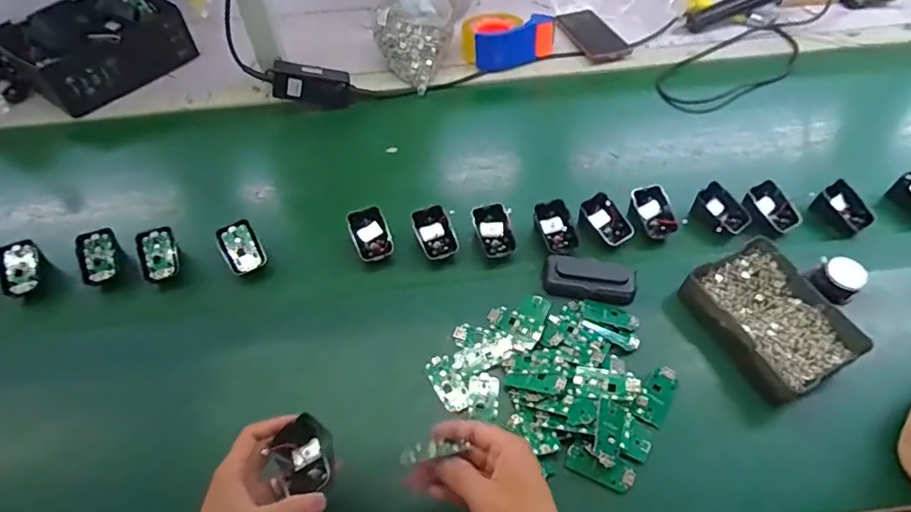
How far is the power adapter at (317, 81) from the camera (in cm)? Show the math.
Opposite edges: (271, 79), (355, 94)
Physical size ≈ 13.1 cm
Size in pixels = √((355 − 271)² + (94 − 79)²) = 85 px
Focal length ≈ 520 px
Depth = focal length × physical size / size in pixels = 520 × 13.1 / 85 = 80.1 cm
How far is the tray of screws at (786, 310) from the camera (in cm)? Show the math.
Opposite edges: (708, 262), (814, 390)
Physical size ≈ 18.1 cm
Size in pixels = √((814 − 708)² + (390 − 262)²) = 166 px
Depth = focal length × physical size / size in pixels = 520 × 18.1 / 166 = 56.7 cm
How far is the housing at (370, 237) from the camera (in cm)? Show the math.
Opposite edges: (360, 209), (380, 260)
Physical size ≈ 6.8 cm
Size in pixels = √((380 − 360)² + (260 − 209)²) = 55 px
Depth = focal length × physical size / size in pixels = 520 × 6.8 / 55 = 64.3 cm
